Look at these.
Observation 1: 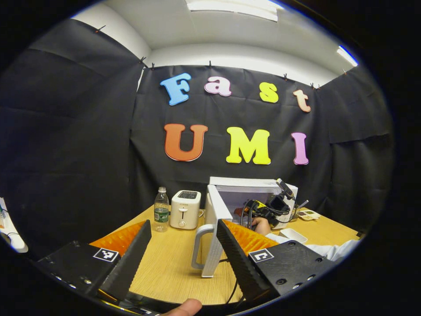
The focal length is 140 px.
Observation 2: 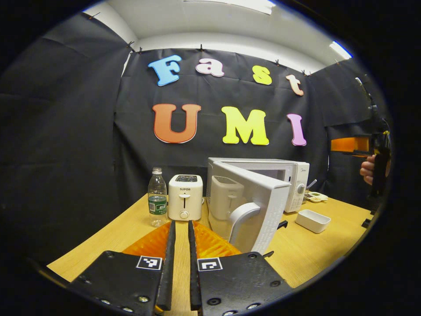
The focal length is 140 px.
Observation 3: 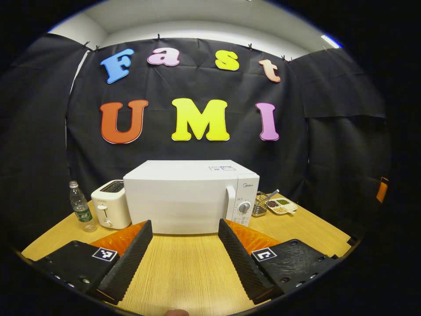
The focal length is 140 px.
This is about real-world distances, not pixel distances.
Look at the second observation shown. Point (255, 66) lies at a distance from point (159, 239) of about 139.5 cm.
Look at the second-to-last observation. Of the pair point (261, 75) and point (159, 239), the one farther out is point (261, 75).
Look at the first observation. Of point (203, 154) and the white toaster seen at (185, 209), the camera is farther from point (203, 154).
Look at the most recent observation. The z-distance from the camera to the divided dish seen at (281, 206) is 58.9 cm.
